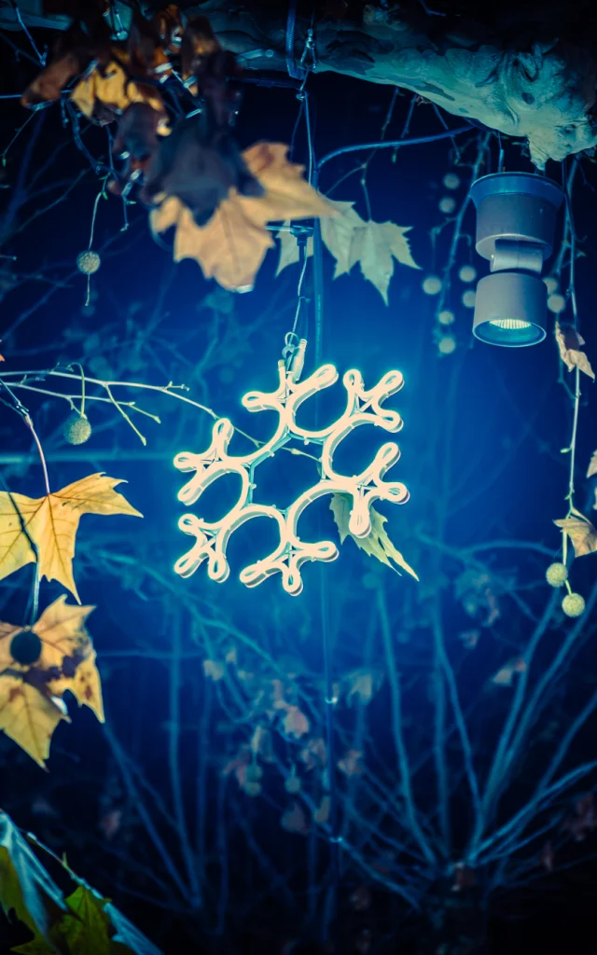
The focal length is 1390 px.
How long is it, the outdoor spotlight? Tell me briefly.
0.25 m, roughly.
Length of the green leaf near (372, 539)? Tell me briefly.
My estimate is 0.16 m.
How long is the glowing snowflake ornament at its longest point? Tell me briefly.
0.40 m end to end.
Please report the distance between the lens and the yellow maple leaf near (242, 219). Tell me briefly.
Approximately 1.60 m.
